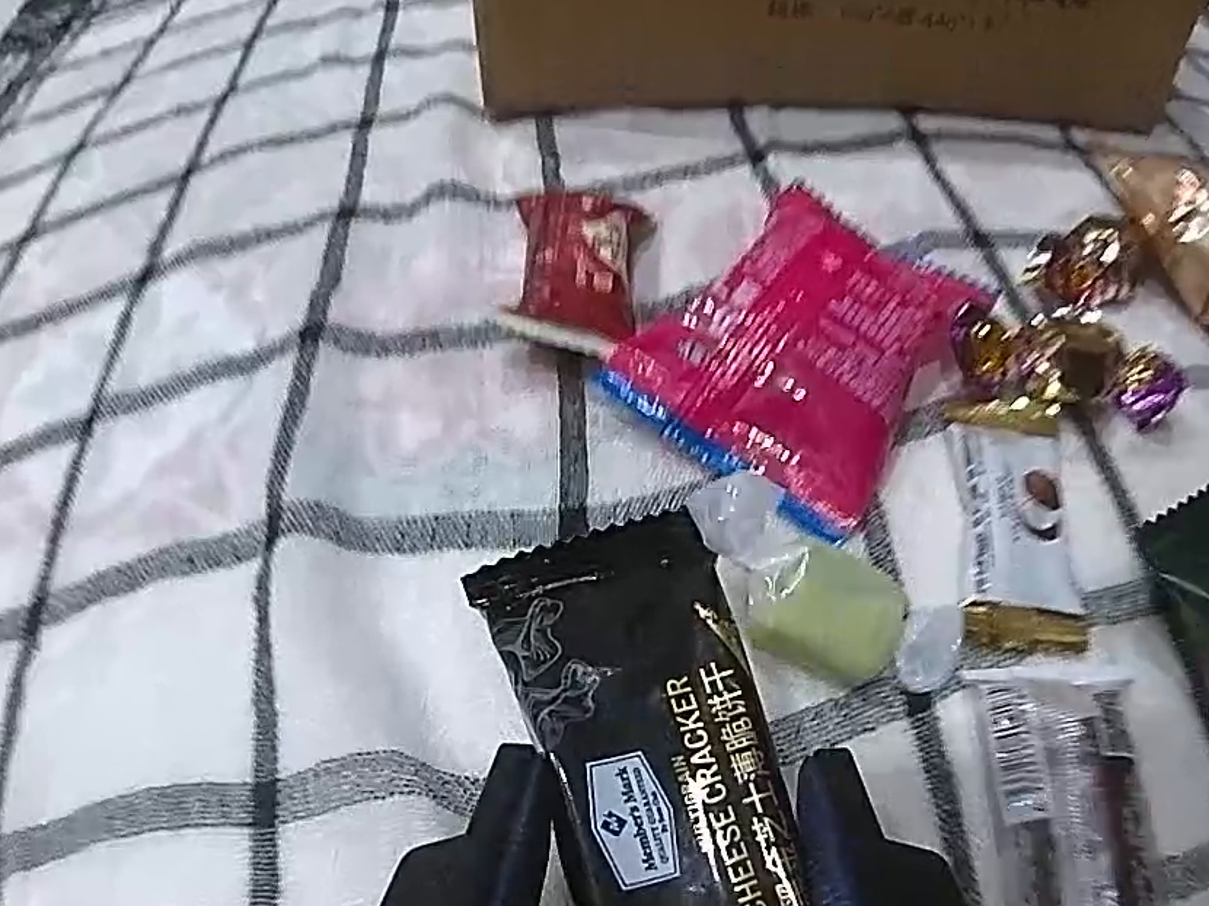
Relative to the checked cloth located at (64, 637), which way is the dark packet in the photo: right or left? right
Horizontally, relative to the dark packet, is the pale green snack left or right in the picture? right
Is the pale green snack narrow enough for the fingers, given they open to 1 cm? Nope
